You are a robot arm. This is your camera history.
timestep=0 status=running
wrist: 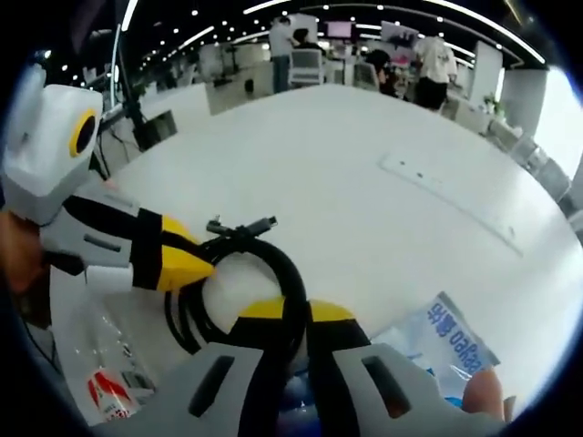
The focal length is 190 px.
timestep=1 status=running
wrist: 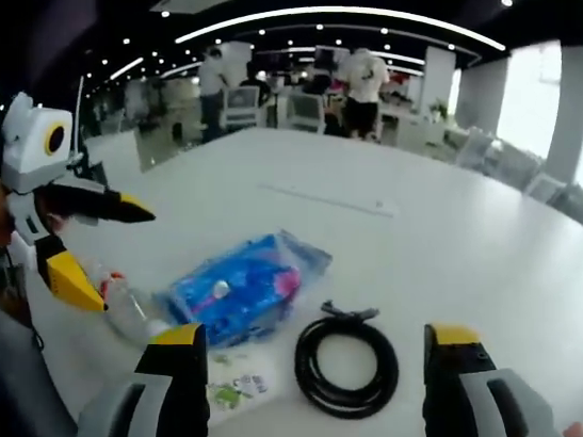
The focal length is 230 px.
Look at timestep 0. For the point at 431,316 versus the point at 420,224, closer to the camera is the point at 431,316.
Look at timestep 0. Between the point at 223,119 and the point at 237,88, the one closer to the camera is the point at 223,119.
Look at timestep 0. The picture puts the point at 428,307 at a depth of 4.2 in.
